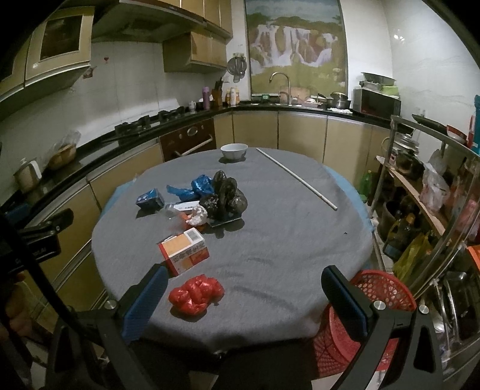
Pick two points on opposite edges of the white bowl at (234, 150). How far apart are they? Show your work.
True size ≈ 10.2 cm
Opposite edges: (221, 152), (246, 152)
Size in the image = 246 - 221 = 25 px
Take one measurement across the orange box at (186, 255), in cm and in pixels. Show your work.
True size ≈ 6.6 cm
Opposite edges: (178, 235), (192, 267)
Size in the image = √((192 - 178)² + (267 - 235)²) = 35 px
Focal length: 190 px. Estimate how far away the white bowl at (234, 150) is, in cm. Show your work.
Distance from the camera = focal length · true size / size in the image = 190 · 10.2 / 25 = 77.5 cm
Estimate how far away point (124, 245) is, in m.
0.381
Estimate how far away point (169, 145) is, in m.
0.879
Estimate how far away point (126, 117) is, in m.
1.064
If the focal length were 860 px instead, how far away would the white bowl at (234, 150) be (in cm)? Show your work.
Distance from the camera = focal length · true size / size in the image = 860 · 10.2 / 25 = 350.9 cm
